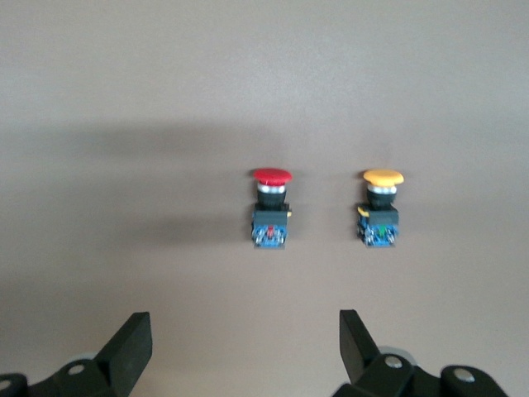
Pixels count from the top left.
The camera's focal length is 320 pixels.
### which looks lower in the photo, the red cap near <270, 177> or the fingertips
The fingertips are lower in the photo.

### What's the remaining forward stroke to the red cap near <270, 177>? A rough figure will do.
Still 15 centimetres.

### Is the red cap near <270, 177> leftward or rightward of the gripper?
Right!

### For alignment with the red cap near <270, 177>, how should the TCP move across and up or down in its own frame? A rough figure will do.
The gripper should go 2 centimetres to the right and 6 centimetres up.

